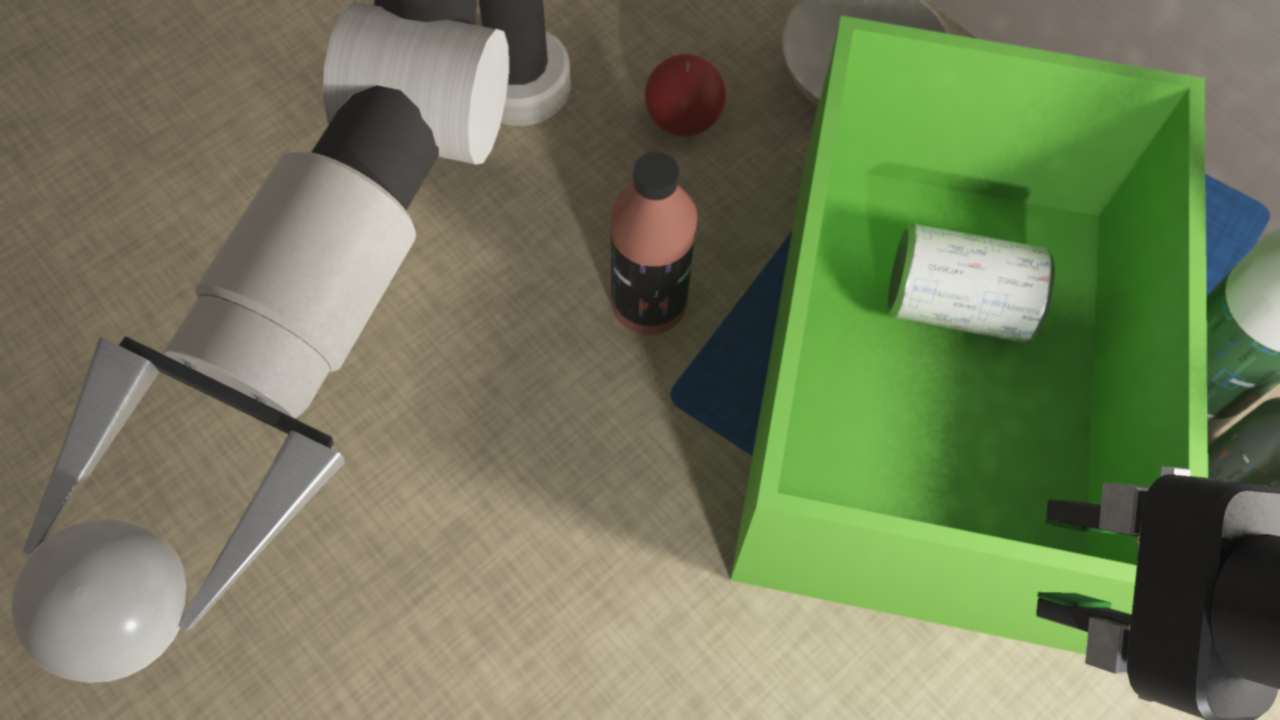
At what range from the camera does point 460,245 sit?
3.073 ft

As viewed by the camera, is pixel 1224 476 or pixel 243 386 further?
pixel 1224 476

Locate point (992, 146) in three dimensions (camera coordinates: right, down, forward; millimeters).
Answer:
(280, -169, 906)

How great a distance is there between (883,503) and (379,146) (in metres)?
0.481

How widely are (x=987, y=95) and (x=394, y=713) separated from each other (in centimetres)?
61.8

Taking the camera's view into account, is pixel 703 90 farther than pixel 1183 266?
Yes

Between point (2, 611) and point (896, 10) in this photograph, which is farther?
point (896, 10)

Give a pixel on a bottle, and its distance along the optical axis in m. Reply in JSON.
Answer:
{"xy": [652, 247], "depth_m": 0.788}

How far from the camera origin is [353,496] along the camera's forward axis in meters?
0.842

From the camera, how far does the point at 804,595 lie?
0.815 m

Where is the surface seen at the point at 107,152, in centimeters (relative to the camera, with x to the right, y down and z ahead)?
(-45.2, -17.6, 97.0)

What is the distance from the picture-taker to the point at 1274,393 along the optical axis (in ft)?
2.929

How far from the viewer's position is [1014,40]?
1.507m

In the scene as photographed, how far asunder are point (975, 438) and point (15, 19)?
911 millimetres

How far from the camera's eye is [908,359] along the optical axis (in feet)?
2.938

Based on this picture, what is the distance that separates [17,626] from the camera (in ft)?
1.477

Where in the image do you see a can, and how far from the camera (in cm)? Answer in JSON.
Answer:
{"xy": [971, 283], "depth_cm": 84.7}

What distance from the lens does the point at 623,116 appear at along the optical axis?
996 mm

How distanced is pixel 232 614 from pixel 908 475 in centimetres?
49.9
